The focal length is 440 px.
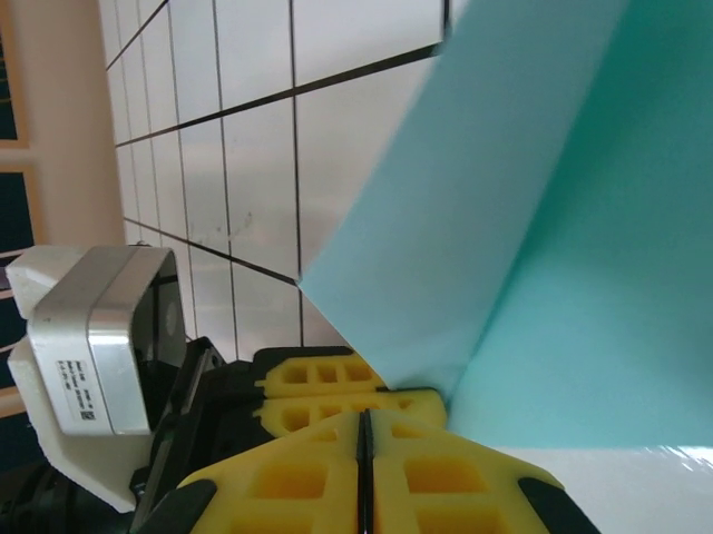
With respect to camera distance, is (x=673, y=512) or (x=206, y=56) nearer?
(x=673, y=512)

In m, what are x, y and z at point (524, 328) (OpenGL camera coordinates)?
(0.051, -0.017, -0.134)

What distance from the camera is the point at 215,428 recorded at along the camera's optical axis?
0.482 feet

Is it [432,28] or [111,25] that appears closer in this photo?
[432,28]

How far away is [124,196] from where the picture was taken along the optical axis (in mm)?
611

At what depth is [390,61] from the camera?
0.164m

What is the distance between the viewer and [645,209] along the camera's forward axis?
4.07 inches

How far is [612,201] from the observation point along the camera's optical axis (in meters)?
0.109

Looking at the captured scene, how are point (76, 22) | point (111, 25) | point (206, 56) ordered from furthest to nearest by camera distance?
point (76, 22), point (111, 25), point (206, 56)

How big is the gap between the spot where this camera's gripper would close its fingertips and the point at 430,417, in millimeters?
65

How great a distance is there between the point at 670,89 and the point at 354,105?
11.6 cm

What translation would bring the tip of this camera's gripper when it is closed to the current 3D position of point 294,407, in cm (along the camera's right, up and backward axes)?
(-2.3, -1.1, -5.4)

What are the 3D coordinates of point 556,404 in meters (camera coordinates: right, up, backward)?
(0.059, -0.039, -0.129)

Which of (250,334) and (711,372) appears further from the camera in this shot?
(250,334)

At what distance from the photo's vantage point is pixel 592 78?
10.5 cm

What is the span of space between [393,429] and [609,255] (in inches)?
2.91

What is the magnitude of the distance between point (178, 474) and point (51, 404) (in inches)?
1.59

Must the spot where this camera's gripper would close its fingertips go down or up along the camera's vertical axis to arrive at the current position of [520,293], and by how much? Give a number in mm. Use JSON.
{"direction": "up", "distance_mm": 28}

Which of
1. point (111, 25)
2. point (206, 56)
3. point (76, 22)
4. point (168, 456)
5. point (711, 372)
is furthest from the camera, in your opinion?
point (76, 22)

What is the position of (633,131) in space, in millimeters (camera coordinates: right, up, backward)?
(66, 33, -103)

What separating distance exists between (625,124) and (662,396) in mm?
67

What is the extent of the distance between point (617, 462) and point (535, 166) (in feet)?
0.269

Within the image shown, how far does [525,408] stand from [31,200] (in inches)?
27.54

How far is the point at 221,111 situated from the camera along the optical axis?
0.298 m

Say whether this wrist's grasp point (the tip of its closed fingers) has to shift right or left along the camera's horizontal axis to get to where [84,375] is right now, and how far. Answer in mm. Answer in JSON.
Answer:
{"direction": "left", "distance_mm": 68}

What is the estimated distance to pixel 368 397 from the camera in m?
0.152

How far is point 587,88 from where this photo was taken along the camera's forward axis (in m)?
0.106
